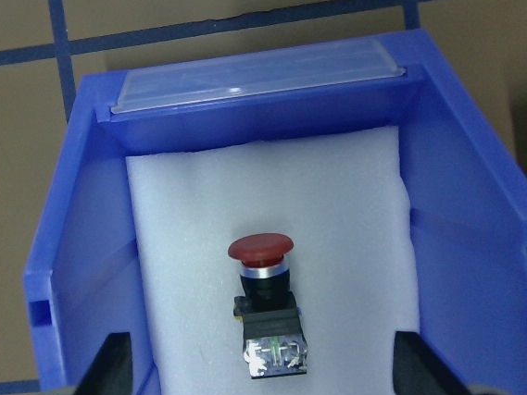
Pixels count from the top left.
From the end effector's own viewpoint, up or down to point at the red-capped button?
Up.
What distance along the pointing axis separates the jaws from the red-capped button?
7.9 centimeters.
